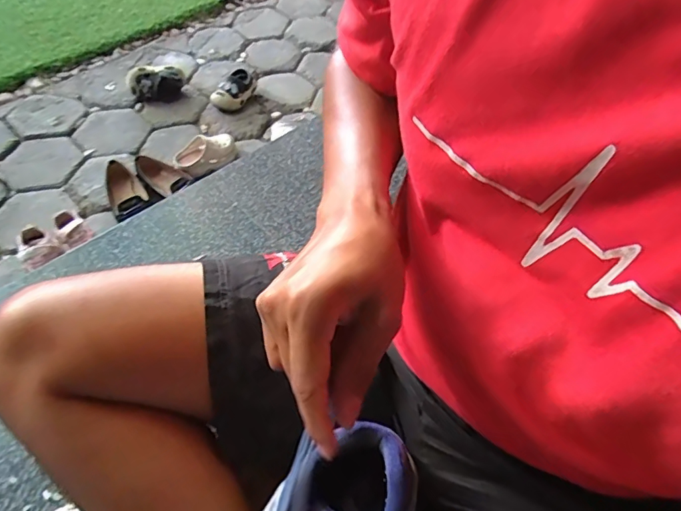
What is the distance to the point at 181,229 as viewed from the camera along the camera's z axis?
0.916m

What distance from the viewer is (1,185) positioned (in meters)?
1.128

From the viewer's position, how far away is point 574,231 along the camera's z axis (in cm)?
24.4

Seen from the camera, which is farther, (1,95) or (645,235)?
(1,95)

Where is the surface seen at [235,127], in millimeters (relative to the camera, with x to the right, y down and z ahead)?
(-291, -353, 1283)

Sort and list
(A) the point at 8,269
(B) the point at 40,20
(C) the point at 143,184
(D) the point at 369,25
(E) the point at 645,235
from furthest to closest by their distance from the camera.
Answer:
(B) the point at 40,20 → (C) the point at 143,184 → (A) the point at 8,269 → (D) the point at 369,25 → (E) the point at 645,235

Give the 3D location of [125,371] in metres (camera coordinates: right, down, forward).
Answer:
(-0.182, 0.098, 0.388)

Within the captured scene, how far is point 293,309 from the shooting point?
24.9 cm

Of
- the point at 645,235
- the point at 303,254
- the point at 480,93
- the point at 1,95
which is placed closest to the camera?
the point at 645,235

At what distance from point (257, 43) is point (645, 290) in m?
1.561

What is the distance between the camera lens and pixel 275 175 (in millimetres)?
1020

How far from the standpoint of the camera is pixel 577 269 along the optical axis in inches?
9.82

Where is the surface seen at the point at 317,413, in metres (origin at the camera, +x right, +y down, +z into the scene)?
(-0.013, 0.083, 0.249)

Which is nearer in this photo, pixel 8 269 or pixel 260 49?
pixel 8 269

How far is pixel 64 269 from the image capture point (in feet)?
2.749

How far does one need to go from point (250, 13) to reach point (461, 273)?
1627mm

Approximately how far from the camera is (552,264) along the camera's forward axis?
0.860 ft

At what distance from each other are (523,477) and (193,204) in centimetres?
77.4

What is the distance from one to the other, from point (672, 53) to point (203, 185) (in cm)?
90.5

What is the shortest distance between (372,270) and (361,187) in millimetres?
78

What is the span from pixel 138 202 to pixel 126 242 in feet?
0.629

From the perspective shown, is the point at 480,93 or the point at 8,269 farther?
the point at 8,269

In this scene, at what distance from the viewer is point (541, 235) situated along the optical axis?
0.261m
